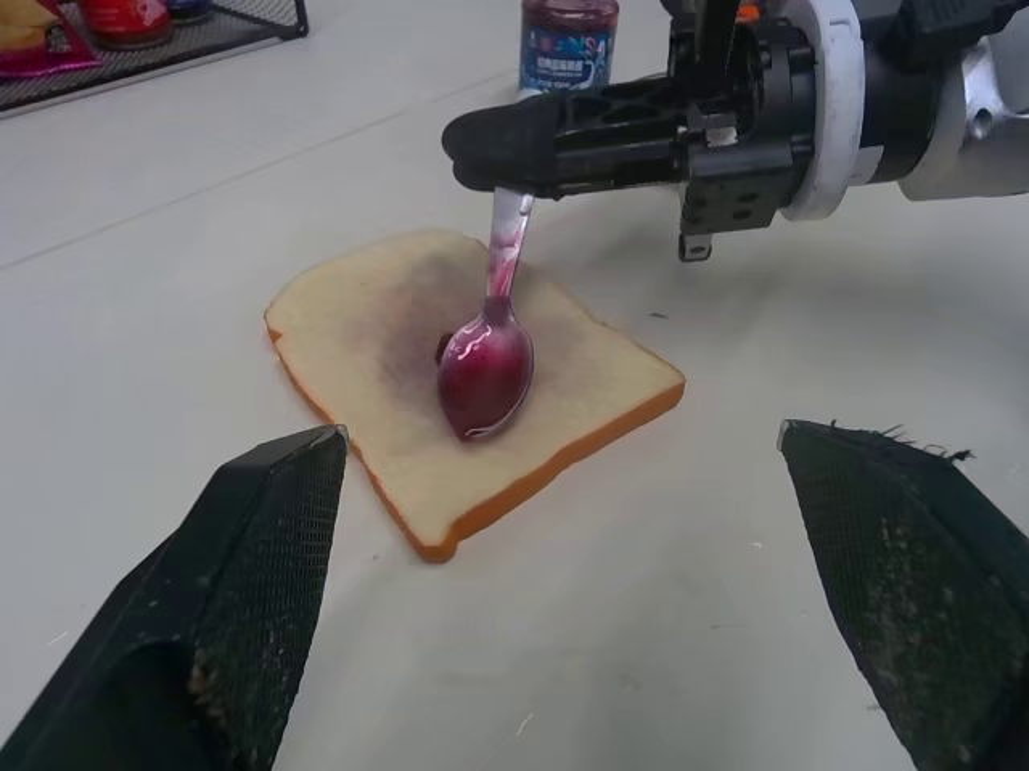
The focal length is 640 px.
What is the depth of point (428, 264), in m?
0.264
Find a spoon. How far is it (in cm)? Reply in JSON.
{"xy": [484, 376], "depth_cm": 18.8}
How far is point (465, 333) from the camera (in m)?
0.193
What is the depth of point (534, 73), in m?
0.371
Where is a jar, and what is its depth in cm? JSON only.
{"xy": [566, 32], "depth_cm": 34.9}
